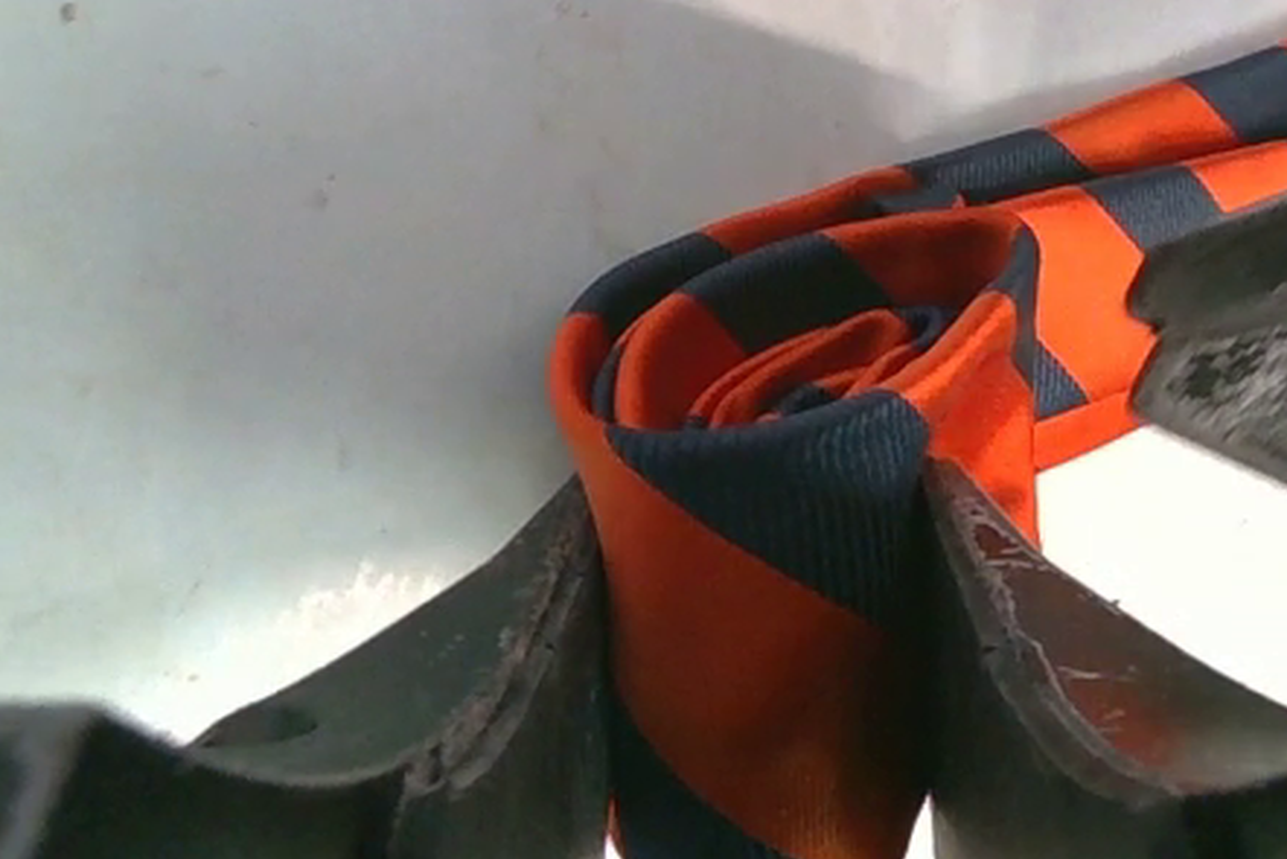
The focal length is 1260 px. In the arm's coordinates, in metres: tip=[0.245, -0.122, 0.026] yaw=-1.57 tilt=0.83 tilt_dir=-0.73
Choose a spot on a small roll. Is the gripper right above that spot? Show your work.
Small roll: pixel (790, 461)
Going straight down, the gripper lands at: (681, 426)
Gap right in the picture ≈ -0.021 m (measured in the arm's xy plane; from this camera angle, the point appears right of the landing spot)
Gap up in the picture ≈ 0.018 m (measured in the arm's xy plane; from this camera angle, the point appears below the landing spot)
Picture right, in the arm's axes = (cos(yaw), sin(yaw)) = (cos(-1.57), sin(-1.57)) = (0.001, -1.000)
Picture up, in the arm's axes = (-sin(yaw), cos(yaw)) = (1.000, 0.001)
Move = gap right · picture right + gap up · picture up = -0.021 · (0.001, -1.000) + 0.018 · (1.000, 0.001) = (0.018, 0.021) m
Target = tip + move = (0.245, -0.122) + (0.018, 0.021) = (0.263, -0.101) m
Length of the move = √(0.018² + 0.021²) = 0.028 m
Lined up (within 0.02 m)? 0.028 ≥ 0.02, so no
